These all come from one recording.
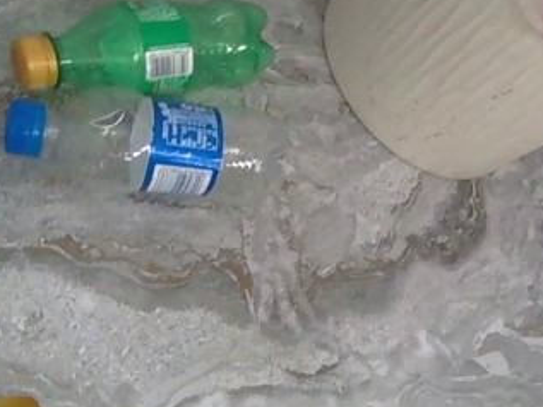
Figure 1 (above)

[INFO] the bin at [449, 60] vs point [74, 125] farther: bin at [449, 60]
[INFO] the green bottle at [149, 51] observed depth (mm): 407
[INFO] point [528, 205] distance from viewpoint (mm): 604
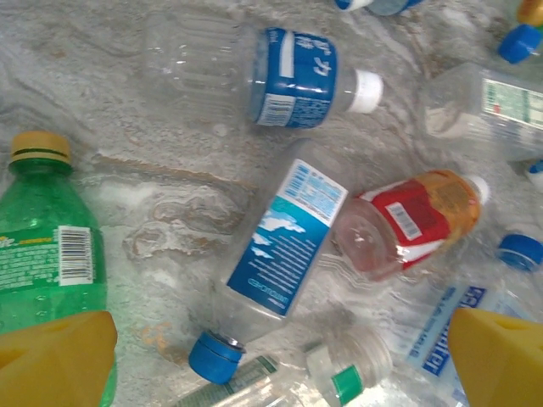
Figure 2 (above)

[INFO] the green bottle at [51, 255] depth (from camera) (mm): 165
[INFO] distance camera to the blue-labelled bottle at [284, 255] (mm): 199
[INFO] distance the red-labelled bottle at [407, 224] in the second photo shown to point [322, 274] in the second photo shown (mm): 82
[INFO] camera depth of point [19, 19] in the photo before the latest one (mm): 443
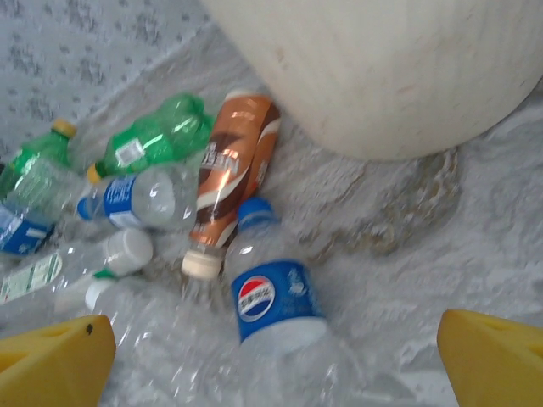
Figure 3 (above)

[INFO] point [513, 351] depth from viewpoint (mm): 67
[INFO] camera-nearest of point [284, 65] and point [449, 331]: point [449, 331]
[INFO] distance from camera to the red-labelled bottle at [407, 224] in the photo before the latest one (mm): 211
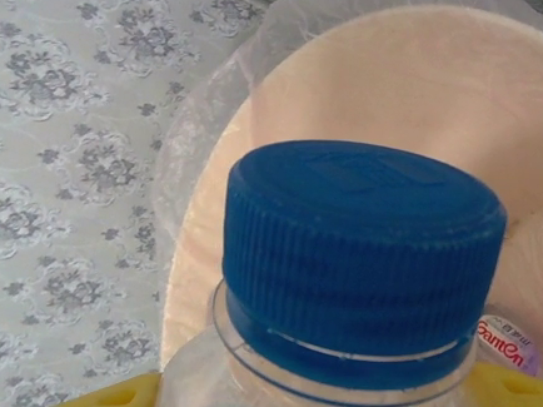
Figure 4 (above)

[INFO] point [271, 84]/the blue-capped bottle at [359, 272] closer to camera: blue-capped bottle at [359, 272]
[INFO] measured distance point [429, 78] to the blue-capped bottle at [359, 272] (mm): 192
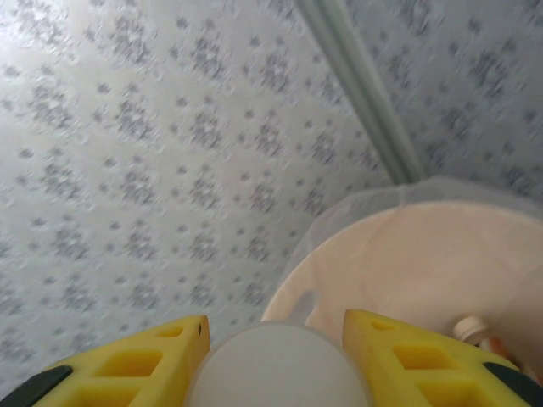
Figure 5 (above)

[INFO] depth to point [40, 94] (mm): 359
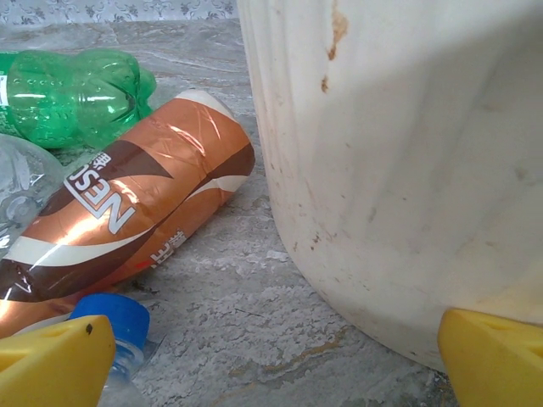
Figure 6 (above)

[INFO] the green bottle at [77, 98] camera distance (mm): 192
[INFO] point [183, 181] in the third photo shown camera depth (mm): 306
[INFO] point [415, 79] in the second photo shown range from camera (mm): 304
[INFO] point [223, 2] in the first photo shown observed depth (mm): 452
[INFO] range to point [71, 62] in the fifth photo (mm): 357
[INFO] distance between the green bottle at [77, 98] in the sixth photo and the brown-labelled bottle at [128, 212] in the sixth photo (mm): 105
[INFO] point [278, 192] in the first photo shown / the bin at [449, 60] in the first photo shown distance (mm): 151
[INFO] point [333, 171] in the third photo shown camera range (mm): 287
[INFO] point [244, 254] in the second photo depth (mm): 196
